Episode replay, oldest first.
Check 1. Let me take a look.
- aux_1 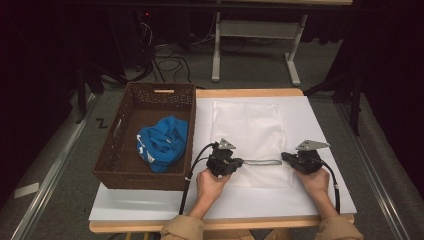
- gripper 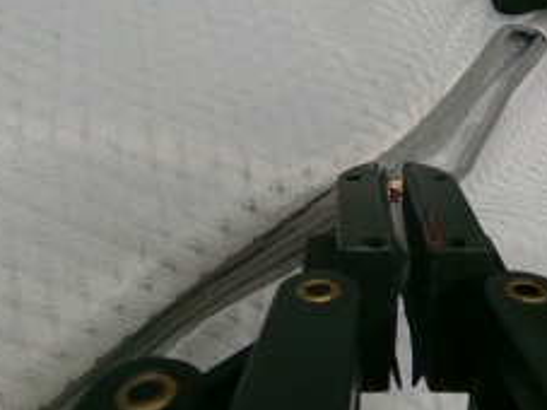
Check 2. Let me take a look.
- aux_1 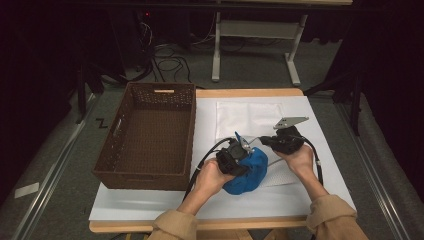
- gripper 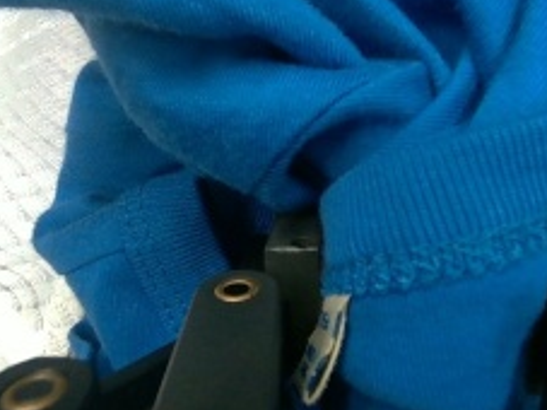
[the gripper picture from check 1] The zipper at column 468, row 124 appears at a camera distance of 186 millimeters.
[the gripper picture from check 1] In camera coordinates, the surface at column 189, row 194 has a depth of 150 millimeters.
